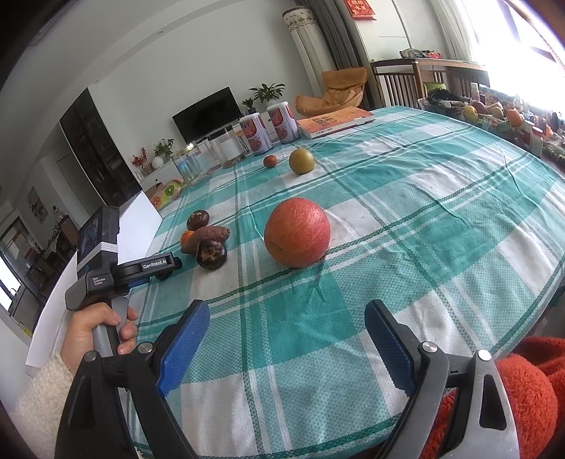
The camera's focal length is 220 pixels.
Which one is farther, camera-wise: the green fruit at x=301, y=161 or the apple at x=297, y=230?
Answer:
green fruit
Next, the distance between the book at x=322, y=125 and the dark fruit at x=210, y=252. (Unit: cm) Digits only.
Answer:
48.2
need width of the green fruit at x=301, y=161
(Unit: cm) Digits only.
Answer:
4.7
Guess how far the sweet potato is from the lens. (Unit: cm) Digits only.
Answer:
29.4
